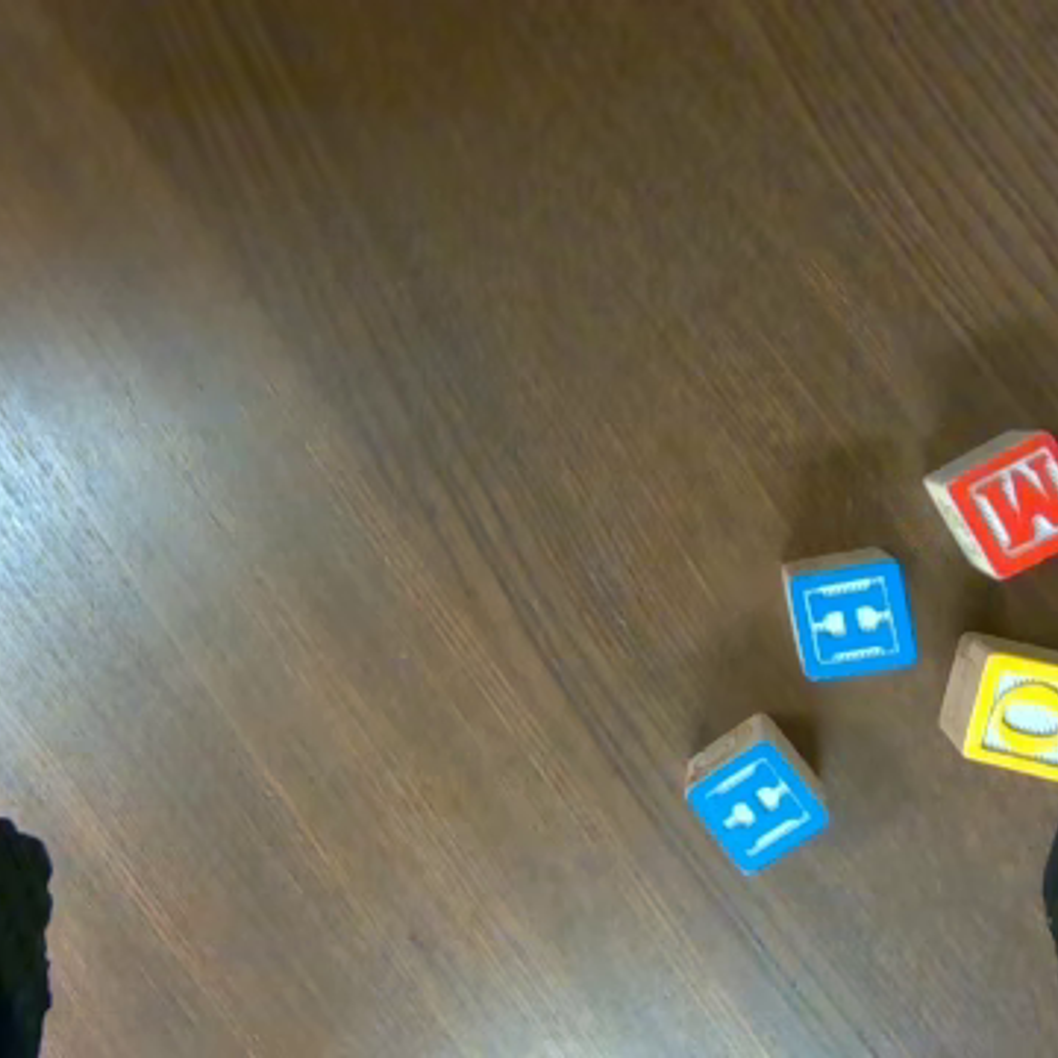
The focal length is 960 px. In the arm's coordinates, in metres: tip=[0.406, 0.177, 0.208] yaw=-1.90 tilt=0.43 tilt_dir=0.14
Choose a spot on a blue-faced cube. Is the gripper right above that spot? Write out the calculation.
Blue-faced cube: at (853, 627)
Spot straight below the gripper: (655, 588)
Error right in the picture ≈ 0.057 m
Error up in the picture ≈ -0.005 m
Picture right, in the arm's axes = (cos(yaw), sin(yaw)) = (cos(-1.90), sin(-1.90)) = (-0.323, -0.946)
Picture up, in the arm's axes = (-sin(yaw), cos(yaw)) = (0.946, -0.323)
Move = error right · picture right + error up · picture up = 0.057 · (-0.323, -0.946) + (-0.005) · (0.946, -0.323) = (-0.023, -0.052) m
Target = tip + move = (0.406, 0.177) + (-0.023, -0.052) = (0.383, 0.125) m
Length of the move = √((-0.023)² + (-0.052)²) = 0.057 m
Lined up (within 0.02 m)? 0.057 ≥ 0.02, so no
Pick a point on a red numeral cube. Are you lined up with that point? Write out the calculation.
Red numeral cube: at (1009, 498)
Spot straight below the gripper: (655, 588)
Error right in the picture ≈ 0.095 m
Error up in the picture ≈ 0.031 m
Picture right, in the arm's axes = (cos(yaw), sin(yaw)) = (cos(-1.90), sin(-1.90)) = (-0.323, -0.946)
Picture up, in the arm's axes = (-sin(yaw), cos(yaw)) = (0.946, -0.323)
Move = error right · picture right + error up · picture up = 0.095 · (-0.323, -0.946) + 0.031 · (0.946, -0.323) = (-0.001, -0.100) m
Target = tip + move = (0.406, 0.177) + (-0.001, -0.100) = (0.405, 0.077) m
Length of the move = √((-0.001)² + (-0.100)²) = 0.100 m
Lined up (within 0.02 m)? 0.100 ≥ 0.02, so no
